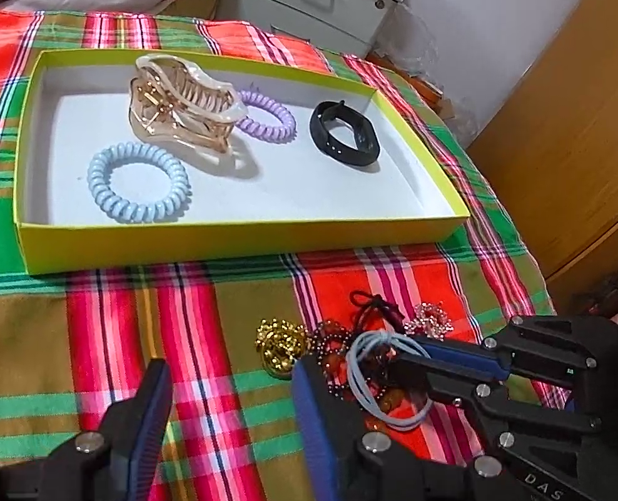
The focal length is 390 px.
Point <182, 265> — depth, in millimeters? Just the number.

173

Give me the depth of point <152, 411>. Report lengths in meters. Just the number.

0.09

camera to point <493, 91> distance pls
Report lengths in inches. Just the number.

51

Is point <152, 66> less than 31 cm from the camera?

Yes

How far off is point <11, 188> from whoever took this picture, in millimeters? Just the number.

149

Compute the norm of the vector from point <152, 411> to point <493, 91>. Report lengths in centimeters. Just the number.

158

